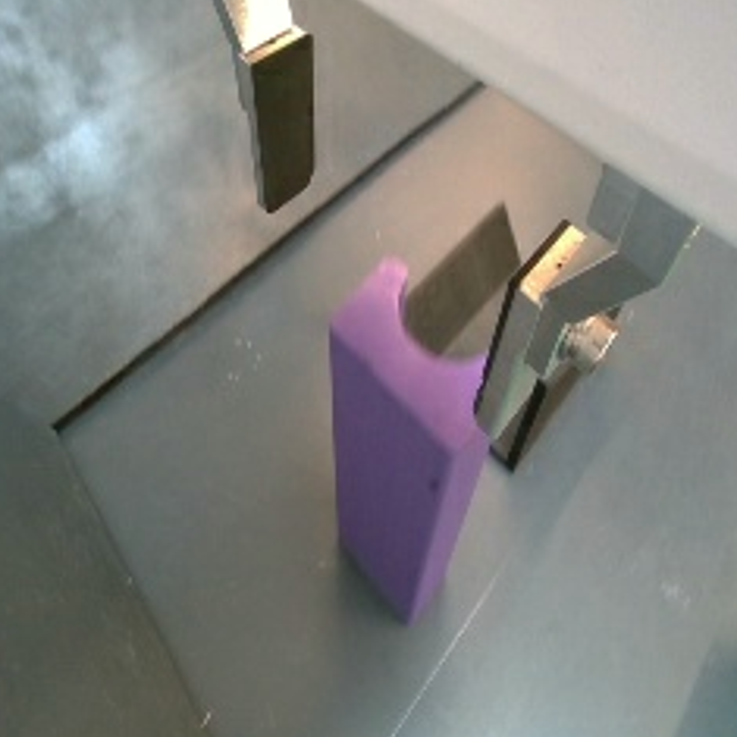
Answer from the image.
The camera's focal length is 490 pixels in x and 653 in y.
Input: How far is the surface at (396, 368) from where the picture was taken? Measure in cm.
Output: 16.9 centimeters.
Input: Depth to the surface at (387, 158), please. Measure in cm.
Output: 46.6 centimeters.
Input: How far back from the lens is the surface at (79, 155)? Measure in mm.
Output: 326 millimeters.
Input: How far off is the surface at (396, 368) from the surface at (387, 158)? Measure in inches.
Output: 13.1 inches.
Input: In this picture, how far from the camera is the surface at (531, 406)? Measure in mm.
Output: 278 millimeters.
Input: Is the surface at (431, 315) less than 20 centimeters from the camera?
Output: Nope.
